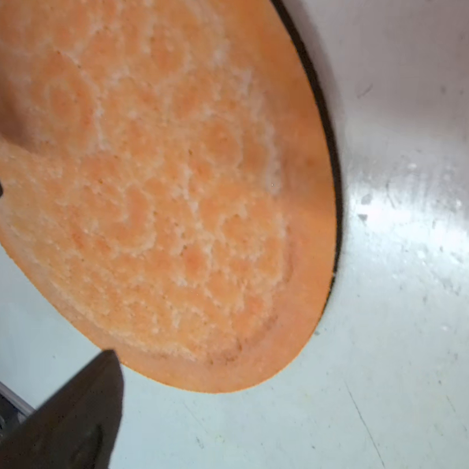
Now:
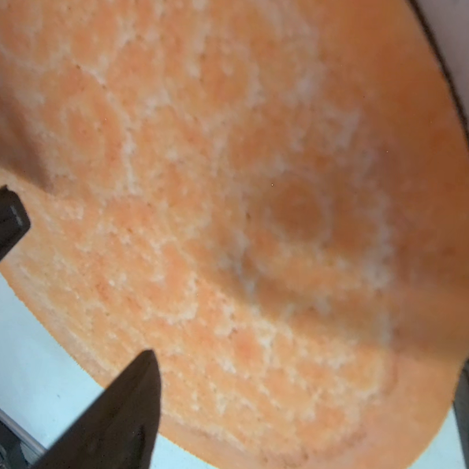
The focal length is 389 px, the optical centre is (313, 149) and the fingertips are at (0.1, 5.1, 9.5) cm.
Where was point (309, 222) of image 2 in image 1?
[229, 149]
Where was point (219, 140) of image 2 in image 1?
[166, 98]
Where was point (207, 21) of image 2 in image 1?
[154, 14]
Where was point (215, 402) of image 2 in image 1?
[171, 319]
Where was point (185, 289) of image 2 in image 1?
[146, 222]
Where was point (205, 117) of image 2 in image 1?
[156, 82]
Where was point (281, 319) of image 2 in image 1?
[217, 228]
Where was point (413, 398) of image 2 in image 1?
[304, 285]
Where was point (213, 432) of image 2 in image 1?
[170, 351]
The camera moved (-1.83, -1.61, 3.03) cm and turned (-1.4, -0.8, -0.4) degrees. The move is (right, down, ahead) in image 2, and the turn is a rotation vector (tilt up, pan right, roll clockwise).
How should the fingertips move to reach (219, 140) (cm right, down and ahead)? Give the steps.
Same point in image 1: (166, 98)
Lens distortion: small
Without the rotation = (166, 98) rotated by (1.4, 0.8, 0.4) degrees = (172, 88)
Shift in y = 88 - 140 = -52 px
Pixels from centre = 88 - 149 = -61 px
Depth = (focal length * move down - pixels from centre * move ahead) / shift = (389 * (-1.61) - (-61) * 3.03) / (-52) = (-626.29 - (-184.83)) / (-52) = -441.46 / (-52) = 8.5 cm
Right of the camera = (x - centre x) * depth / focal length = (219 - 313) * 8.5 / 389 = -2.1 cm
Down from the camera = (y - centre y) * depth / focal length = (140 - 149) * 8.5 / 389 = -0.2 cm
From the fingertips = (right, down, depth) - fingertips = (-2.1, -0.2, 8.5) - (0.1, 5.1, 9.5) = (-2.2, -5.3, -1.0) cm
Between the fingers? no
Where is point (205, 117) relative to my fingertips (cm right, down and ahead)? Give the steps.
Same point in image 1: (156, 82)
Lens distortion: small
Without the rotation = (156, 82) rotated by (1.4, 0.8, 0.4) degrees = (162, 71)
Shift in y = 71 - 117 = -46 px
Pixels from centre = 71 - 149 = -78 px
Depth = (focal length * move down - pixels from centre * move ahead) / shift = (389 * (-1.61) - (-78) * 3.03) / (-46) = (-626.29 - (-236.34)) / (-46) = -389.95 / (-46) = 8.5 cm
Right of the camera = (x - centre x) * depth / focal length = (205 - 313) * 8.5 / 389 = -2.4 cm
Down from the camera = (y - centre y) * depth / focal length = (117 - 149) * 8.5 / 389 = -0.7 cm
From the fingertips = (right, down, depth) - fingertips = (-2.4, -0.7, 8.5) - (0.1, 5.1, 9.5) = (-2.5, -5.8, -1.0) cm
Between the fingers? no
